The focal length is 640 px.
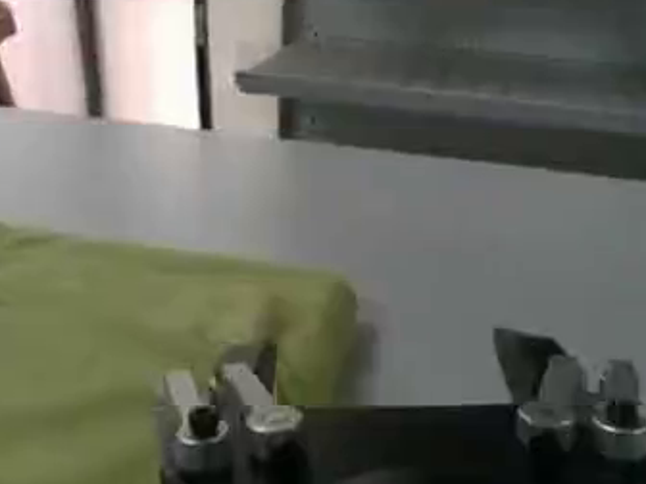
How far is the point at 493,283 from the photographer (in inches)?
14.57

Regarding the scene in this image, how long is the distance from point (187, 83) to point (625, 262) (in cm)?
163.8

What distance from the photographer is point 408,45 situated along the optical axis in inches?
54.94

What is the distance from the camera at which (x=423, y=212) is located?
0.46 m

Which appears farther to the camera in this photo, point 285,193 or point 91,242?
point 285,193

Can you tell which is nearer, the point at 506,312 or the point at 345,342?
the point at 345,342

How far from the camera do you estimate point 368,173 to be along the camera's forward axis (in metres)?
0.53

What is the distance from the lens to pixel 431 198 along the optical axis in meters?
0.49

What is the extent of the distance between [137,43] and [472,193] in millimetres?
1591

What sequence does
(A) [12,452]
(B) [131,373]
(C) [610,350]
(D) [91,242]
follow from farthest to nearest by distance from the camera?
(D) [91,242], (C) [610,350], (B) [131,373], (A) [12,452]

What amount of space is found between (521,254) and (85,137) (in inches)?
16.12

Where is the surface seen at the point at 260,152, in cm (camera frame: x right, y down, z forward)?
(-5.4, -8.0, 57.3)

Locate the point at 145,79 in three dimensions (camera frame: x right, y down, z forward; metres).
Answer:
(-0.516, -0.476, 1.895)

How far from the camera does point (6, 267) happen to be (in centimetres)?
34.4

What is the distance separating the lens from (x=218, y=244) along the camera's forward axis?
0.41 m

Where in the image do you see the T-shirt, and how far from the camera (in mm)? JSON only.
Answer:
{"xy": [6, 373], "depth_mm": 278}

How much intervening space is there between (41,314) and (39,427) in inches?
2.95

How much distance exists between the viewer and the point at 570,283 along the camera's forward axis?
372 millimetres
